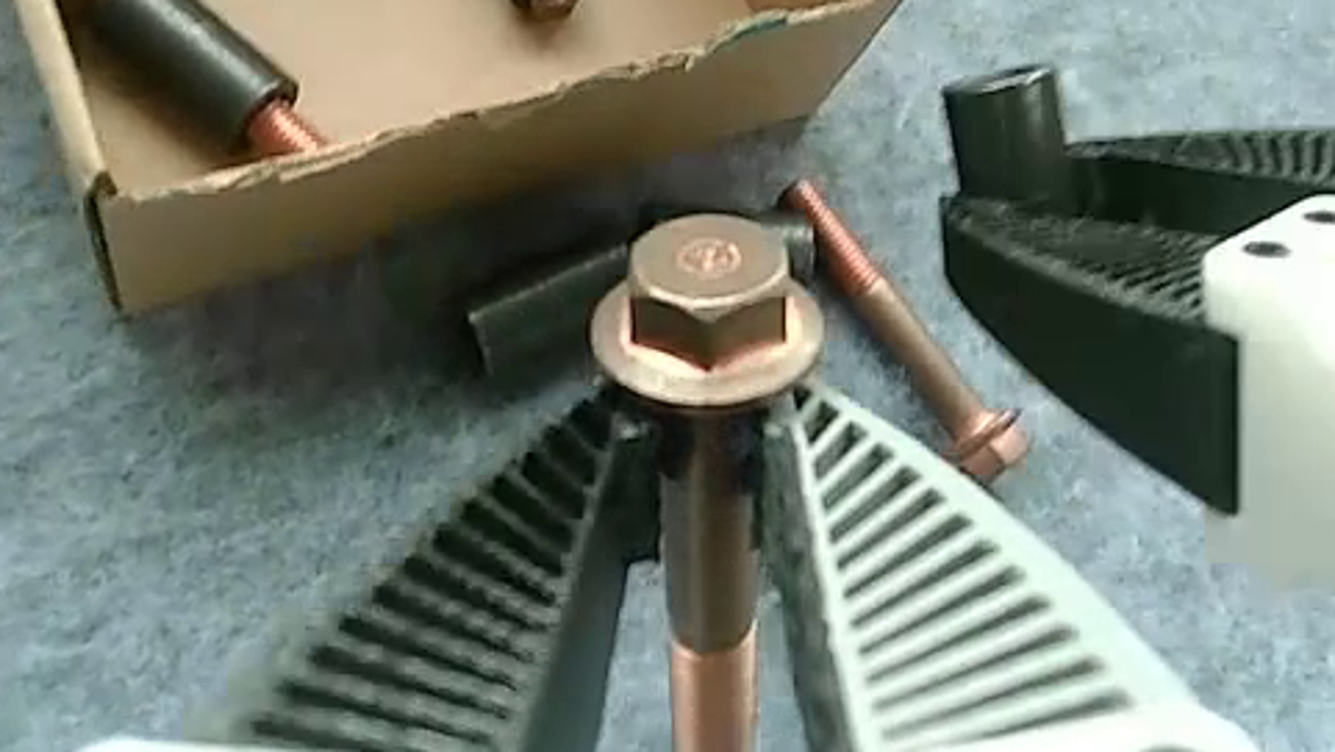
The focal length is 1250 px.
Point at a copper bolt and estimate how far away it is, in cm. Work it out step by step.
Location: (992, 442)
Edges: (820, 252), (1011, 465)
Apparent span = √((1011 − 820)² + (465 − 252)²) = 286 px
True span ≈ 5.9 cm
Depth = focal length × true span ÷ apparent span = 1250 × 5.9 ÷ 286 = 25.8 cm
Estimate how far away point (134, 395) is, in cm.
21.9
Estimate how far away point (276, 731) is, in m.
0.083
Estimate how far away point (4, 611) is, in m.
0.198
